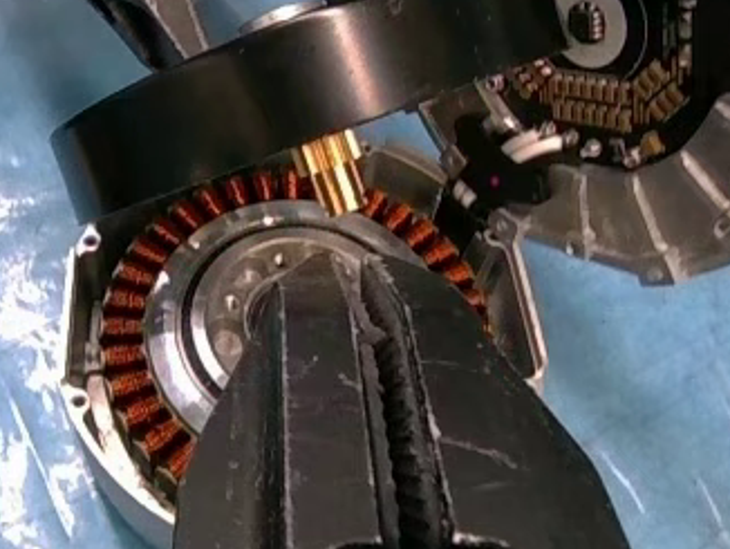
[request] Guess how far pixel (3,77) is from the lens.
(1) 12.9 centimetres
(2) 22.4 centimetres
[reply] (2)
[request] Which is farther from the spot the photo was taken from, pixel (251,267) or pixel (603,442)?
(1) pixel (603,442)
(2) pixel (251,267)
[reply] (1)
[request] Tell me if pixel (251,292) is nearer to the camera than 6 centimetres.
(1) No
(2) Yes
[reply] (1)
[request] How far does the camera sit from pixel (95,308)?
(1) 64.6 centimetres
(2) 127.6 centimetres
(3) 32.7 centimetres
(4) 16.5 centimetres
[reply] (4)
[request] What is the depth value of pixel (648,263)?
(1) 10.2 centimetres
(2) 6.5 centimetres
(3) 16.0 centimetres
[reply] (3)
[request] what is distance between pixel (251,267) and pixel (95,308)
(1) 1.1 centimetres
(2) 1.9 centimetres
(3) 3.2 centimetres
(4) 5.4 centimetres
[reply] (3)
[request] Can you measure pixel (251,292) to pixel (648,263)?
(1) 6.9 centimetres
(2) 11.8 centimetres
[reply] (1)
